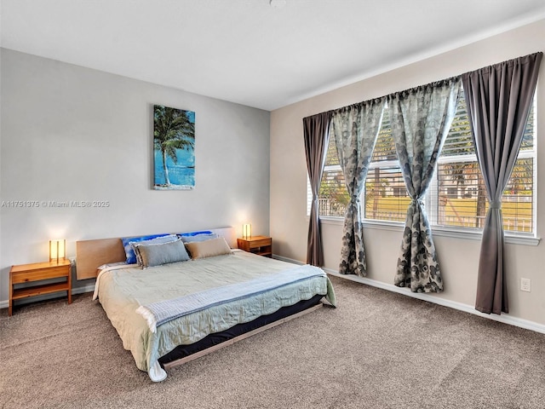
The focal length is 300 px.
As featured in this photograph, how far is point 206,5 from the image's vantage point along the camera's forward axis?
2463mm

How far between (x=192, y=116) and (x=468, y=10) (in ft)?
11.4

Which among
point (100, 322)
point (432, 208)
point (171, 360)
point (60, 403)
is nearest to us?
point (60, 403)

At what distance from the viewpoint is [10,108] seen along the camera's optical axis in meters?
3.24

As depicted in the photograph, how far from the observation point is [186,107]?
4473mm

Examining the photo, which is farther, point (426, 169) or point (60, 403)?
point (426, 169)

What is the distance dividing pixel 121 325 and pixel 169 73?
300 cm

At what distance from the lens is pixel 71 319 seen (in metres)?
2.95

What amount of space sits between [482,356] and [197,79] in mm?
4236

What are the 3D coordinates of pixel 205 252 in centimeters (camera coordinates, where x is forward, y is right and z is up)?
(396, -88, -64)

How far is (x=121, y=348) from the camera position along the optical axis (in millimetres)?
2395

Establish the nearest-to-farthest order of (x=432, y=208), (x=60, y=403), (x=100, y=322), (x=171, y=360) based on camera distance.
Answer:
(x=60, y=403) < (x=171, y=360) < (x=100, y=322) < (x=432, y=208)

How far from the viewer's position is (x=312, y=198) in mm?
4645

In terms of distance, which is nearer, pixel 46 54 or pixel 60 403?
pixel 60 403

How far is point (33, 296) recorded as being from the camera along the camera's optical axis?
3225mm

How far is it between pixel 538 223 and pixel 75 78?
5.09 meters

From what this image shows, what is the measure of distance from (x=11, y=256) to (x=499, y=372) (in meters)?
4.62

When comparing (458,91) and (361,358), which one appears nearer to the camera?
(361,358)

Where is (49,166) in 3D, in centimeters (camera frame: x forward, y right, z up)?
(346, -257, 44)

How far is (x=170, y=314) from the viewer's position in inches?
84.7

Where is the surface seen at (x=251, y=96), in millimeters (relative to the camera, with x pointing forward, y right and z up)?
(4727, -329, 1697)

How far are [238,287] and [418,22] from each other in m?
2.88

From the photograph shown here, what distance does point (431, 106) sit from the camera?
327 centimetres
